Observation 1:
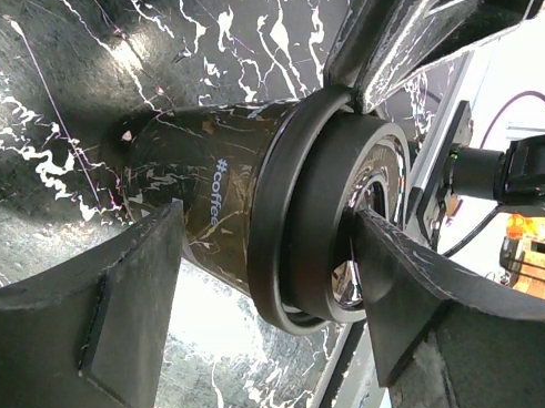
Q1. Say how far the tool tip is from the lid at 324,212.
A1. ~0.031 m

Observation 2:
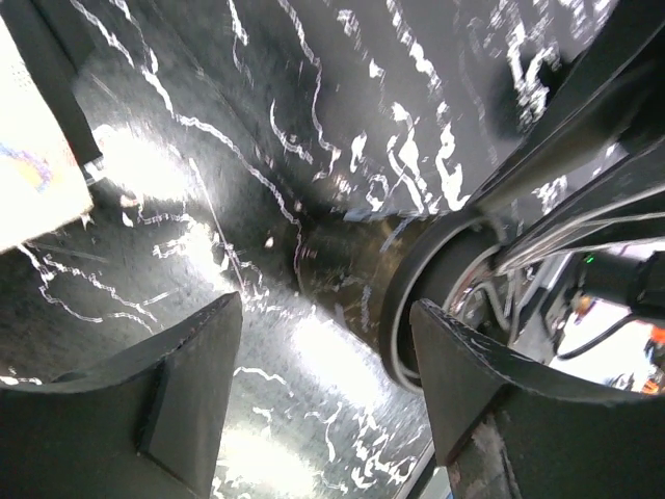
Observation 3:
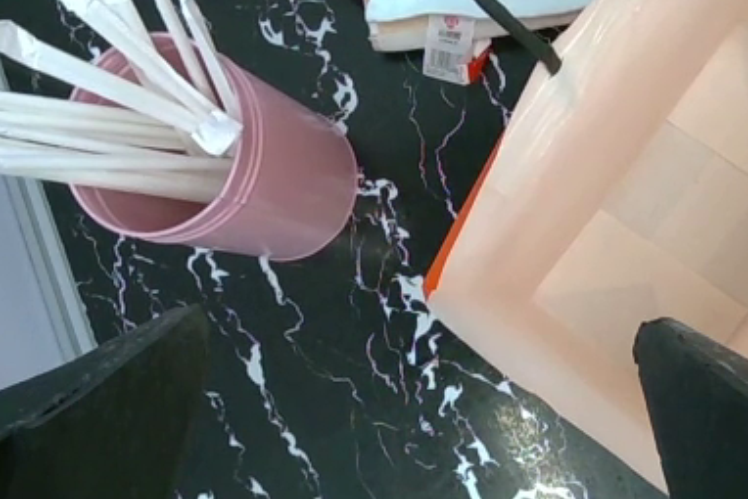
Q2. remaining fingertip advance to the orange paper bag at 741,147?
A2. ~0.250 m

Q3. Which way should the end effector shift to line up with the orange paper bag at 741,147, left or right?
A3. right

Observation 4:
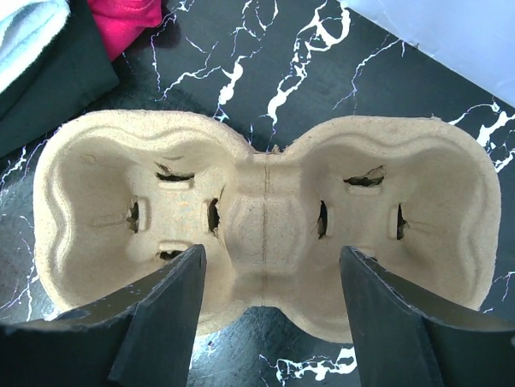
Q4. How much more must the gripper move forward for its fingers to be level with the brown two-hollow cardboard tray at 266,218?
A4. ~0.013 m

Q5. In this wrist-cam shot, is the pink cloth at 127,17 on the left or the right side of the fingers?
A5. left

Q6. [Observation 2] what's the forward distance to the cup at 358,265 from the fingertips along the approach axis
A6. ~0.037 m

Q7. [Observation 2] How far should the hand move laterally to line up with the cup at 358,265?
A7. right 0.013 m

